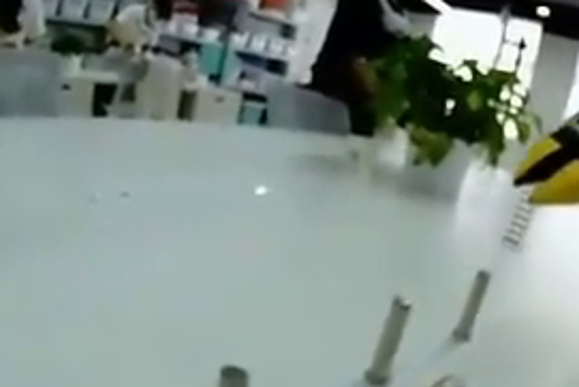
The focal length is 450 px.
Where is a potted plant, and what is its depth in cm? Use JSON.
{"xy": [458, 114], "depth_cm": 87.4}
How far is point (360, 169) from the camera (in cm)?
102.3
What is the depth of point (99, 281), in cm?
30.1
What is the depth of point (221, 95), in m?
3.197
